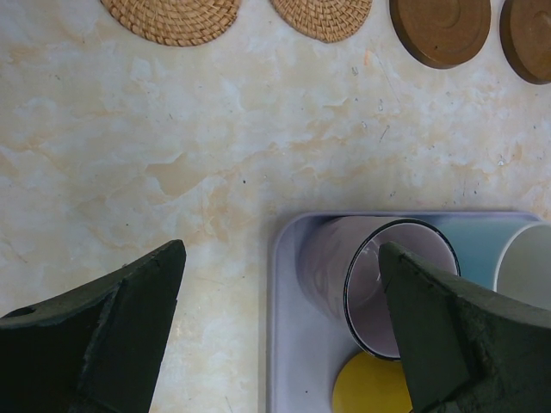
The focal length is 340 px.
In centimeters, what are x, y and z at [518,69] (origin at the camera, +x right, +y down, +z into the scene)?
(24.9, -14.4, 34.6)

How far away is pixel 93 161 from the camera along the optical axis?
0.760ft

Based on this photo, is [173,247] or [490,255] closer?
[173,247]

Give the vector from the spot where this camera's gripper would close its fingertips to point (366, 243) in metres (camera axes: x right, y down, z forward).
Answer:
(0.050, 0.002, 0.050)

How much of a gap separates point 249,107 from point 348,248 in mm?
136

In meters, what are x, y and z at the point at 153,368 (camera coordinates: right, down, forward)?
(-0.044, 0.056, 0.115)

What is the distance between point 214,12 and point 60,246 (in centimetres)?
20.1

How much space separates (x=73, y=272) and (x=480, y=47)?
1.328 ft

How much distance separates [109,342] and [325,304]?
161 millimetres

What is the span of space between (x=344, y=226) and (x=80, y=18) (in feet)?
0.759

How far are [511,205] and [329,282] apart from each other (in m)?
0.262

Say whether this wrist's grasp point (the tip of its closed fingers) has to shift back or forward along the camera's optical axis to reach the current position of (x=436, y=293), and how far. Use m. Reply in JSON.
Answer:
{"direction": "back", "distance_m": 0.056}

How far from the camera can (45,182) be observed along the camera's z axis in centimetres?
22.3

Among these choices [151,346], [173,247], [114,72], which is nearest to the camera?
[151,346]

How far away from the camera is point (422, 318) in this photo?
4.07 inches

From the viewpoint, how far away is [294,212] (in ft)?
0.914

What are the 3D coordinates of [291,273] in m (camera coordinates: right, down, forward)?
(0.009, 0.054, 0.276)

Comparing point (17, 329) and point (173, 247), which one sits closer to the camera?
point (17, 329)

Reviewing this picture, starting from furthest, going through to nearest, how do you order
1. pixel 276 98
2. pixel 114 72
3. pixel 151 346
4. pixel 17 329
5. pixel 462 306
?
pixel 276 98 → pixel 114 72 → pixel 151 346 → pixel 462 306 → pixel 17 329

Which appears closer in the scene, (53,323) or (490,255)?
(53,323)

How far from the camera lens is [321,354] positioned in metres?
0.287

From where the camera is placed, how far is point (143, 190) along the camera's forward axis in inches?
9.54

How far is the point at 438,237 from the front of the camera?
217mm

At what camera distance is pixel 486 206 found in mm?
344

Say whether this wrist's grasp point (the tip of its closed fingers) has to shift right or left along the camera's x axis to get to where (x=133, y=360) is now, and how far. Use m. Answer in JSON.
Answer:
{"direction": "left", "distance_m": 0.045}

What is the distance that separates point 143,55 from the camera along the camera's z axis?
24.0 centimetres

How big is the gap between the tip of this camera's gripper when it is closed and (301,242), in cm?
13.0
